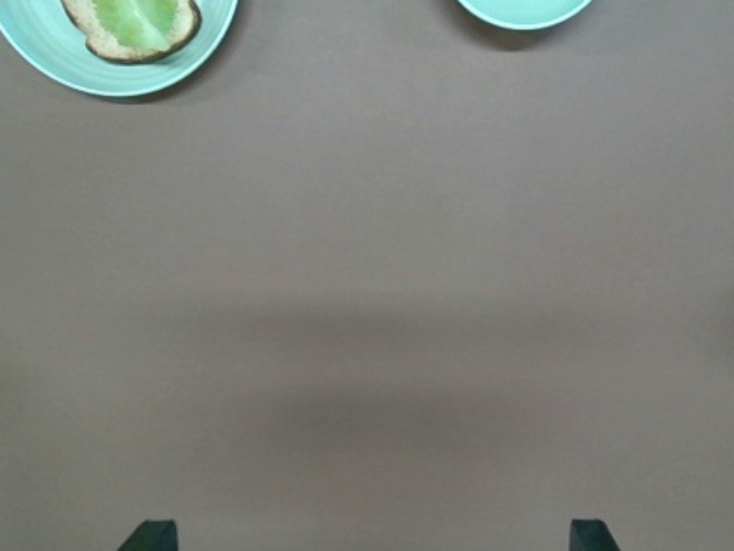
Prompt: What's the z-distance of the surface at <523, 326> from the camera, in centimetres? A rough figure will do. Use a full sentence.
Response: The depth of the surface at <523, 326> is 58 centimetres.

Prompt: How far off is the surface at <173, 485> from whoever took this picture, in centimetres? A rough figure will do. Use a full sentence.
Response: From the viewpoint of this photo, the surface at <173, 485> is 62 centimetres away.

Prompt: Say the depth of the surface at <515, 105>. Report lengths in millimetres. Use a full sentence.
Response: The depth of the surface at <515, 105> is 548 millimetres.

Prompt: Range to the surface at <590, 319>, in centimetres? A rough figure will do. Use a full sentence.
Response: In this image, the depth of the surface at <590, 319> is roughly 57 centimetres.

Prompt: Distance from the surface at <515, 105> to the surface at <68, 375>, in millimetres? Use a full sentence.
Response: Taking depth into account, the surface at <68, 375> and the surface at <515, 105> are 448 millimetres apart.

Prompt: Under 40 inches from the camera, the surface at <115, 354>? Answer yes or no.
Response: yes

